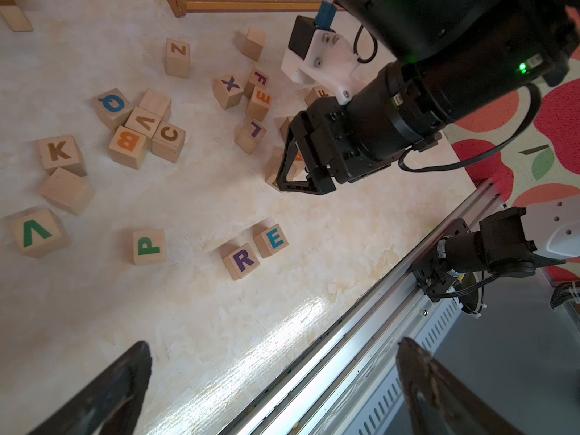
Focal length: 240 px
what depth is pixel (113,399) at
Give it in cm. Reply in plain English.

7.1 cm, roughly.

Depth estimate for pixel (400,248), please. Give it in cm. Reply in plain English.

44.7 cm from the camera.

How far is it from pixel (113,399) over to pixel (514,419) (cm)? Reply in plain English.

Just about 64.1 cm.

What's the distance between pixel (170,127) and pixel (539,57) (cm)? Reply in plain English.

My estimate is 30.9 cm.

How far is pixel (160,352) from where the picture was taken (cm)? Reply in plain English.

24.1 cm.

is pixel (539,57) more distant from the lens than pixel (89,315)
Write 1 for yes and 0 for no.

0

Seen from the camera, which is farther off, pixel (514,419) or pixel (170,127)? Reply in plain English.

The more distant is pixel (514,419).

